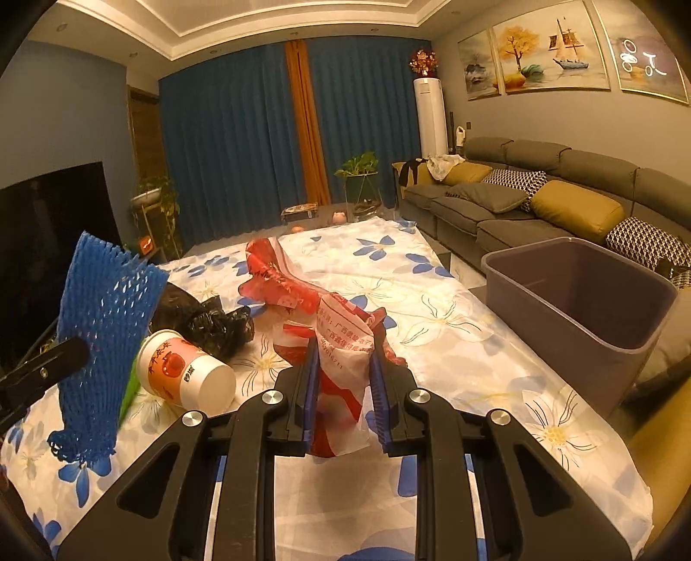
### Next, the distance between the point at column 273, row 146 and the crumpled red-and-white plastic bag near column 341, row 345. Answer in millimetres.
about 3177 millimetres

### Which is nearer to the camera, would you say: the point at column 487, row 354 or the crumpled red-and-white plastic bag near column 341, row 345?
the crumpled red-and-white plastic bag near column 341, row 345

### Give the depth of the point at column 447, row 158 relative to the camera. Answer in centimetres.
about 226.8 centimetres

